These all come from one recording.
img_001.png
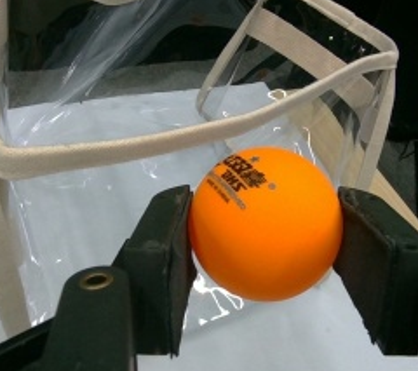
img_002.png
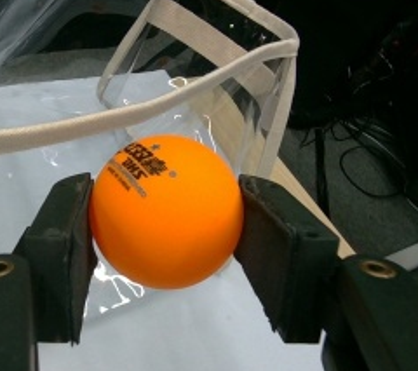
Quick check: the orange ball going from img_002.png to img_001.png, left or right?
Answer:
Right
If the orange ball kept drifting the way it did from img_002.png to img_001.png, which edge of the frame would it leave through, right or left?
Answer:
Right
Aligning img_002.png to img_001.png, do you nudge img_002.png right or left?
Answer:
Right
